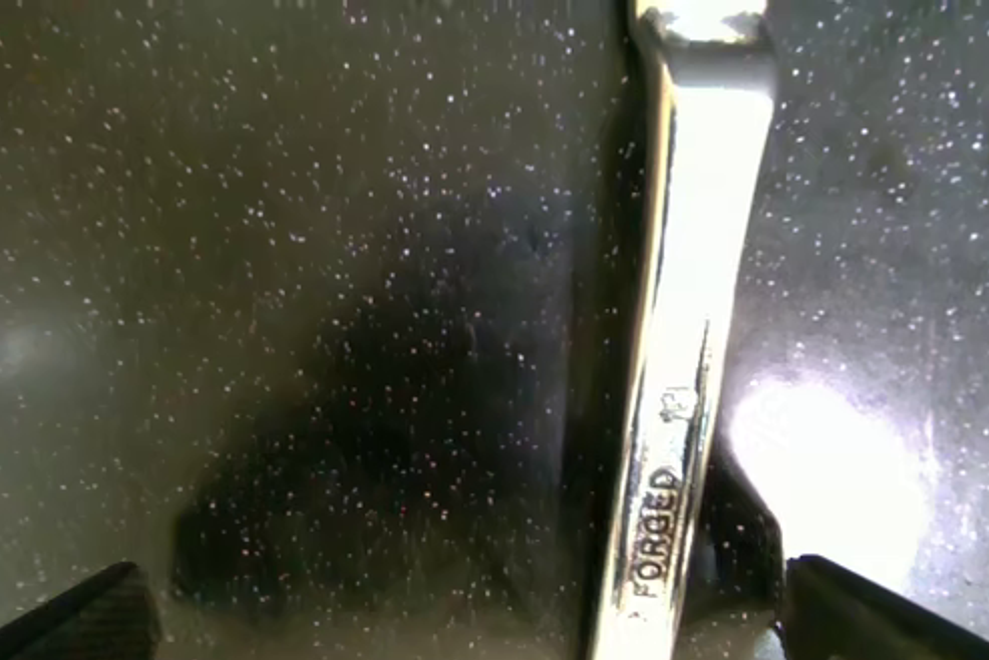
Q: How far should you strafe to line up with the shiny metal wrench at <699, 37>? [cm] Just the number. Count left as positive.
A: -3.1
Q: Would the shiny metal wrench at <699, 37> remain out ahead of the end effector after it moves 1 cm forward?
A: Yes
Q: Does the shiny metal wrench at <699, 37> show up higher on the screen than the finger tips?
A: Yes
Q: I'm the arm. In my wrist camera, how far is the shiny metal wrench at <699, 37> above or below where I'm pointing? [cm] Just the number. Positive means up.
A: 7.5
